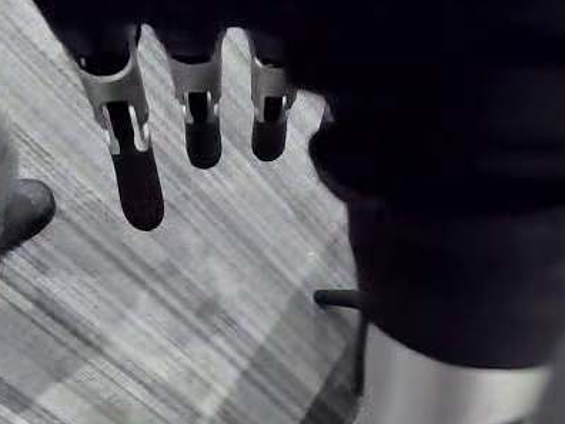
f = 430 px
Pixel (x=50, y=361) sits 53.2cm from the camera.
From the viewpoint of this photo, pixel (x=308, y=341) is 71.9cm away.
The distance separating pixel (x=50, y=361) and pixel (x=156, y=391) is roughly 14.5cm.
